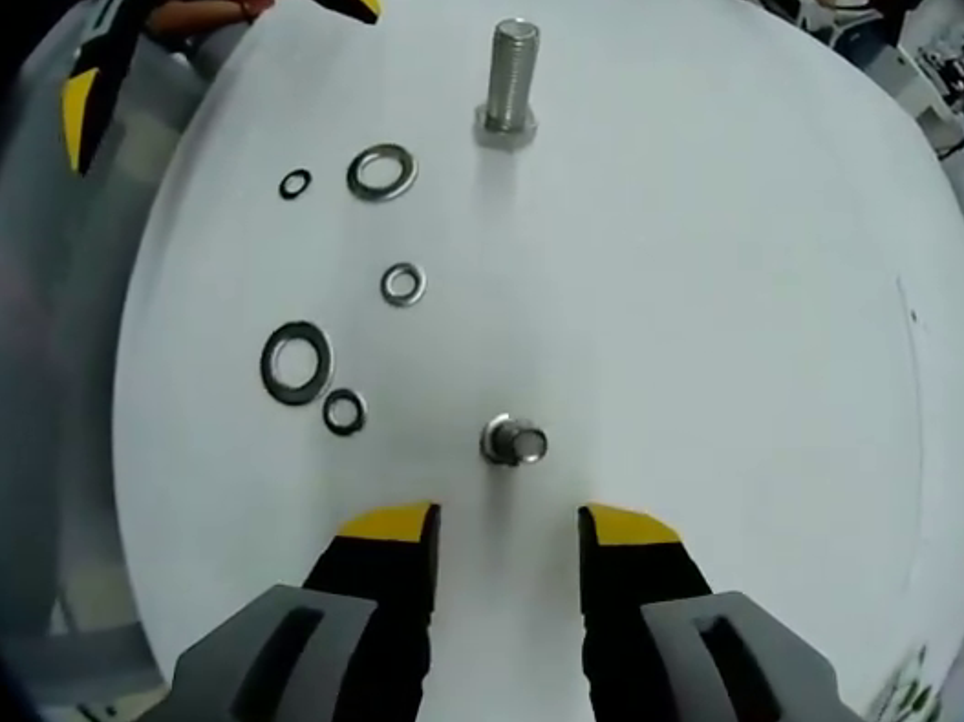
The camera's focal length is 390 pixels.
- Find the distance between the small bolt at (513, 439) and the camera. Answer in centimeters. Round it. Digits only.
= 14
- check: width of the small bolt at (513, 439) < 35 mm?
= yes
